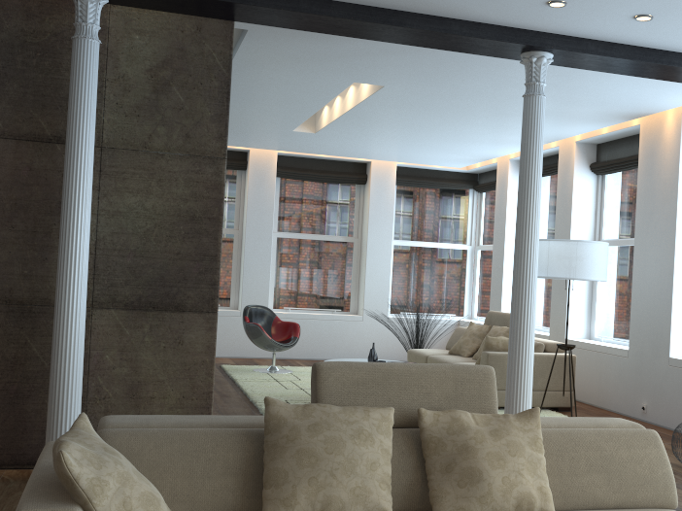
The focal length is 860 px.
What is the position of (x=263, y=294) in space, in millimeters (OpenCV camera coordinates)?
(-1111, 570, 12547)

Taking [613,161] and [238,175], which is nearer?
[613,161]

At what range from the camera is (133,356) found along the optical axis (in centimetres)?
552

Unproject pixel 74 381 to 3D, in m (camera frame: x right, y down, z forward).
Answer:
(-1.56, 0.74, 5.16)

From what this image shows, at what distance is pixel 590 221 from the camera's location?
1007 centimetres

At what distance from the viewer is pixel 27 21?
212 inches

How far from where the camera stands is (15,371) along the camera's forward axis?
536 centimetres

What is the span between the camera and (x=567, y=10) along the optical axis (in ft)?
17.2

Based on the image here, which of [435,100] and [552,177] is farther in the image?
[552,177]

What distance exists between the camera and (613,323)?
378 inches

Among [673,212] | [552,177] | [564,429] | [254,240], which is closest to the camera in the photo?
[564,429]

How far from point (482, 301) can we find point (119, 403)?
28.1ft

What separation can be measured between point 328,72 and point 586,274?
296 centimetres

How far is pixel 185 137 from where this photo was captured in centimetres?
561

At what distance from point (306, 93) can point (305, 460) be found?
5677 millimetres

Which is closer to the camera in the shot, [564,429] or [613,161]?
[564,429]

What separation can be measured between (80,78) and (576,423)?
11.3ft

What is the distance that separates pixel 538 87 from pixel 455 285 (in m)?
7.89

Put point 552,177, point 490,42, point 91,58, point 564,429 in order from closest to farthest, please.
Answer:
1. point 564,429
2. point 91,58
3. point 490,42
4. point 552,177

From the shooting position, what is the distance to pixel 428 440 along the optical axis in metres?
3.34

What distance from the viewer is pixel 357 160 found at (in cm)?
1296

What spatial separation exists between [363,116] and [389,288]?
13.9ft

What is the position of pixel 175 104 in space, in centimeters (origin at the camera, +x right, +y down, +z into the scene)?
(-105, -97, 559)
